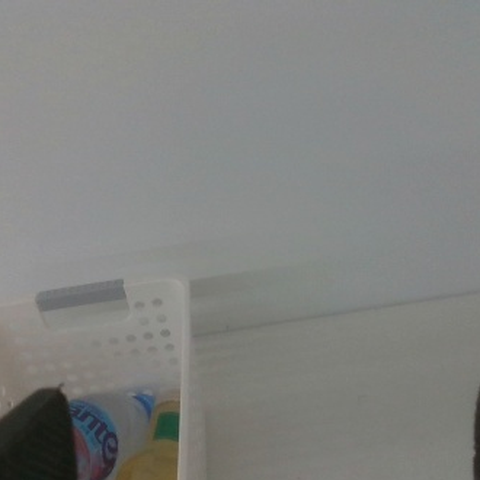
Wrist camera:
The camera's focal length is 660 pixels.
**Euclidean distance, fingertips → the yellow bottle at [152, 473]? Report lengths in centimeters.**
Something like 42.5 cm.

